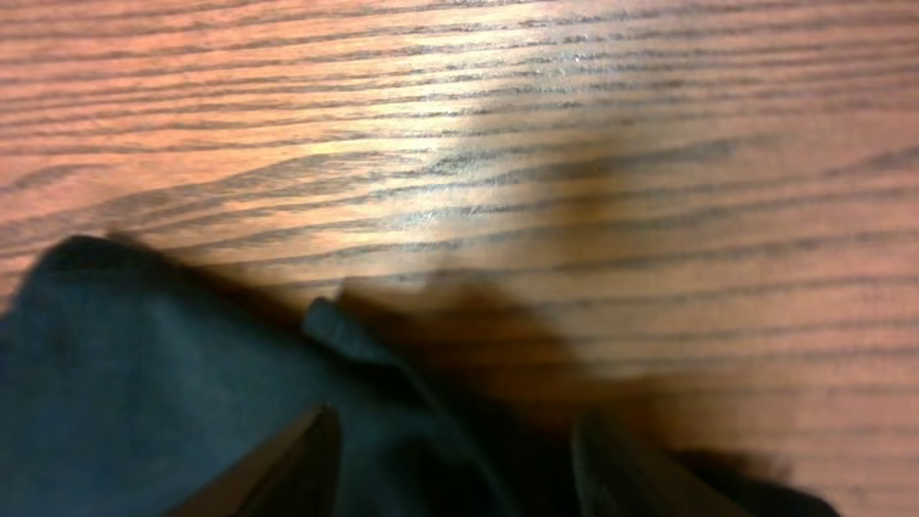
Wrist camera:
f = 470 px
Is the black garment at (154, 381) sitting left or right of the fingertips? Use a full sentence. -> With respect to the fingers, the black garment at (154, 381) is located on the left.
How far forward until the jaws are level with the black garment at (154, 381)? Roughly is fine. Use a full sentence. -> Looking down the gripper's axis, the fingertips are behind the black garment at (154, 381) by 4 cm.
